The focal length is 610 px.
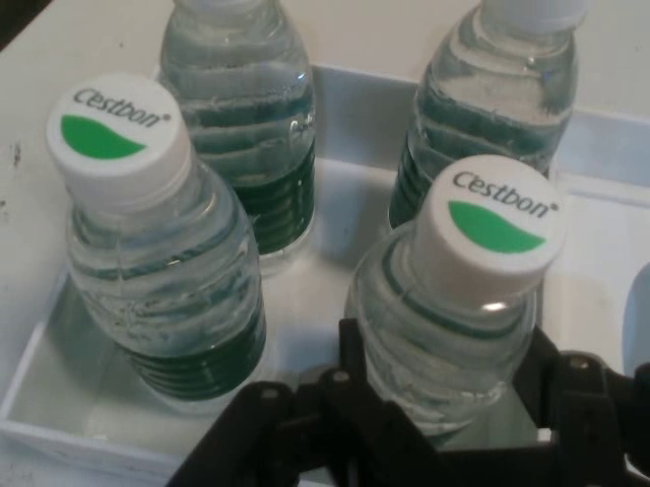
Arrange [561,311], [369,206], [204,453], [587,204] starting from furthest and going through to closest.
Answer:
[369,206] > [587,204] > [561,311] > [204,453]

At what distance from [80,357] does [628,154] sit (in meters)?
0.286

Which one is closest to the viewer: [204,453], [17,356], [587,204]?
[204,453]

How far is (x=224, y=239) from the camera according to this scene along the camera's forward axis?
0.598ft

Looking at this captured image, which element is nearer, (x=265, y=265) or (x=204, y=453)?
(x=204, y=453)

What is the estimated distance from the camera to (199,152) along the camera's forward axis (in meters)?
0.230

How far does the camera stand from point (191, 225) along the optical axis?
0.168m

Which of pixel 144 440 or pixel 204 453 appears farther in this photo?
pixel 144 440

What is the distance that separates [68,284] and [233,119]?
9.7 centimetres

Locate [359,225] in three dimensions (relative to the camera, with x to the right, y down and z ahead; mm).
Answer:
(19, -10, 350)

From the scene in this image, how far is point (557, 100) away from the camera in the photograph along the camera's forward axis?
218mm

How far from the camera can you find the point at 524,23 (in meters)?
0.197

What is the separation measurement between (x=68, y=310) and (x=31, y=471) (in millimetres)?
88

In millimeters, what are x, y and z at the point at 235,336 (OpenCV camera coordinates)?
(-33, 34, 222)

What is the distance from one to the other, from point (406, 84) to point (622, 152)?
119mm

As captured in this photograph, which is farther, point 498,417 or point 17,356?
point 17,356

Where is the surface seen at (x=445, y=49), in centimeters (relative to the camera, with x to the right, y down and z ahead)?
(4.4, -7.1, 22.5)

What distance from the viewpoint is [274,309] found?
1.060ft

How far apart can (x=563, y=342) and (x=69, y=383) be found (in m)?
0.205

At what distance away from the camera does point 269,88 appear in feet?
0.708

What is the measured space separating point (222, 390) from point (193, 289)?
0.092 metres

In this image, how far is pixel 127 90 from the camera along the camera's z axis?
0.493 ft

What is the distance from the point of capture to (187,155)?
155mm
